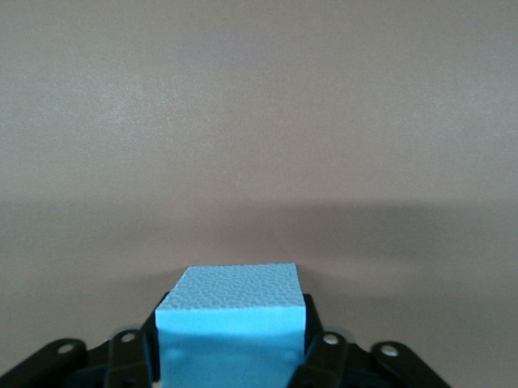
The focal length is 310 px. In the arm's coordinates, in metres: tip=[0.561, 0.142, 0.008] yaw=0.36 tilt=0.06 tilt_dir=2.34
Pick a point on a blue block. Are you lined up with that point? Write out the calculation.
Blue block: at (231, 323)
Going straight down, the gripper lands at: (240, 309)
Gap right in the image ≈ 0.000 m
Gap up in the image ≈ 0.013 m (as if seen from straight overhead; perspective puts the point's pixel below the landing spot)
Image right, in the arm's axes = (cos(yaw), sin(yaw)) = (cos(0.36), sin(0.36)) = (0.936, 0.352)
Image up, in the arm's axes = (-sin(yaw), cos(yaw)) = (-0.352, 0.936)
Move = gap right × image right + gap up × image up = 0.000 × (0.936, 0.352) + 0.013 × (-0.352, 0.936) = (-0.005, 0.012) m
Goal = tip + move = (0.561, 0.142) + (-0.005, 0.012) = (0.556, 0.154) m
Distance to move = √((-0.005)² + 0.012²) = 0.013 m
Lined up (within 0.02 m)? 0.013 < 0.02, so yes
